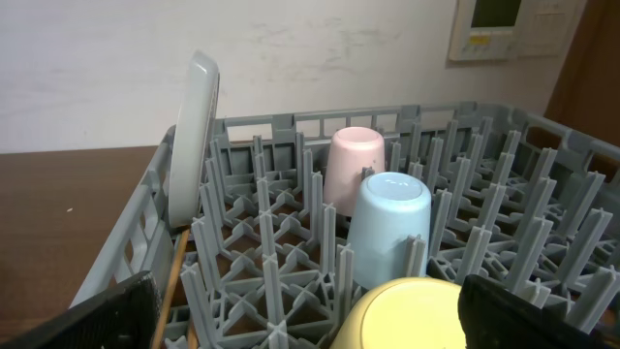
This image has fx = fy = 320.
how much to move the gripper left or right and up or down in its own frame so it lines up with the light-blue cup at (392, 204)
Go 6.3cm right and 4.8cm down.
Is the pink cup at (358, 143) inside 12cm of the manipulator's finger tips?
No.
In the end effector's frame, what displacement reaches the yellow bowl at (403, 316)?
It's 5.3cm right, 7.3cm down and 5.3cm forward.
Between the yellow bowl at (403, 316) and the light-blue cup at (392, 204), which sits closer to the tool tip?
The closer one is the yellow bowl.
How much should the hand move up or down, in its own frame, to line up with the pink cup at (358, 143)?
Move the gripper 3.8cm down.
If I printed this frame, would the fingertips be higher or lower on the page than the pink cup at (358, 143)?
The fingertips are lower in the frame.
